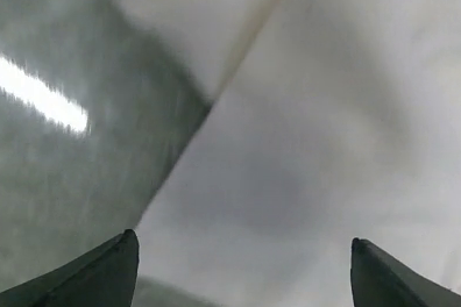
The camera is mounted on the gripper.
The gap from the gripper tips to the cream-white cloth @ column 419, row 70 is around 13.0 centimeters.
